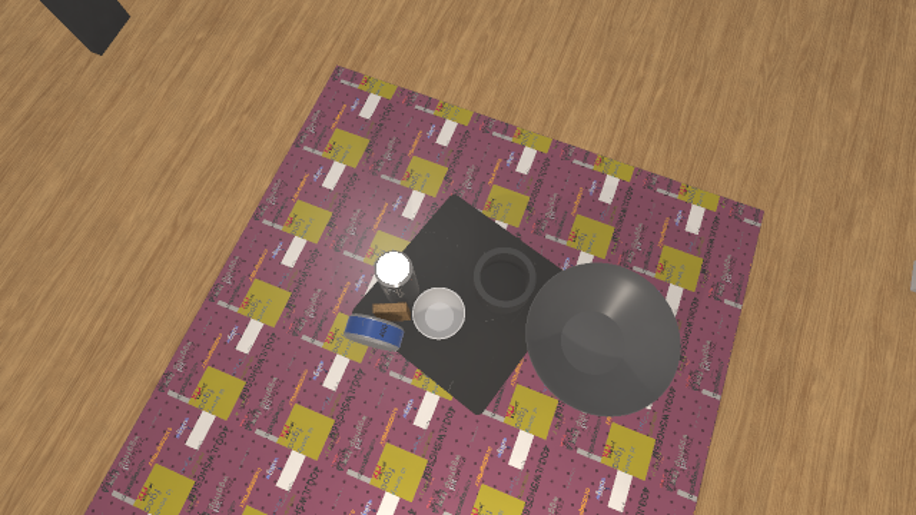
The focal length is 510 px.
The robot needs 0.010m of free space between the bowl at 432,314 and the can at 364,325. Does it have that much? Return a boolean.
True

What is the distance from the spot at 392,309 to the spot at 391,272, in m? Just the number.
0.073

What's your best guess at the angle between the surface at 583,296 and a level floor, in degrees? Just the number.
40

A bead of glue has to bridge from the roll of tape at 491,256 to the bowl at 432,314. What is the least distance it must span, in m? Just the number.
0.026

